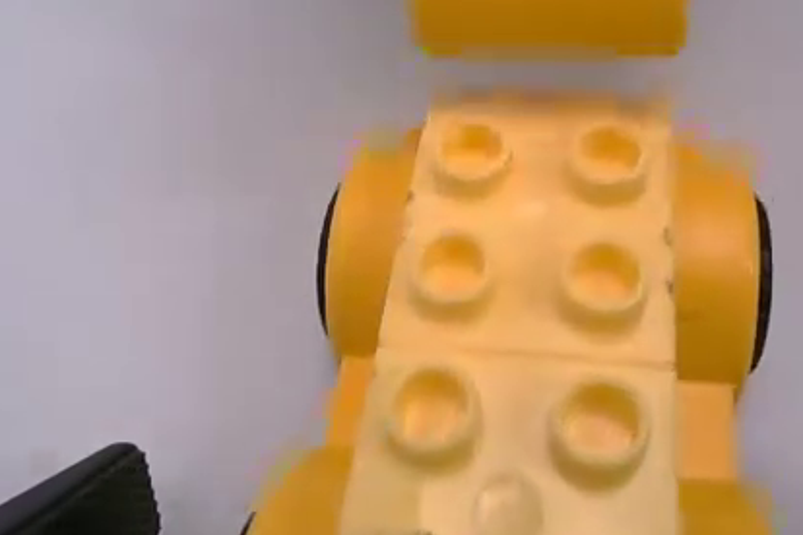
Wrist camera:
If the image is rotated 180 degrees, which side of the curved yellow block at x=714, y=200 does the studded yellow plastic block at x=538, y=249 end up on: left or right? Right.
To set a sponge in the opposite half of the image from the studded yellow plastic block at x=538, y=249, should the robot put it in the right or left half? Left.
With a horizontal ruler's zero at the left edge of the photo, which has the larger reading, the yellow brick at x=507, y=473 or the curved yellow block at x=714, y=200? The curved yellow block.
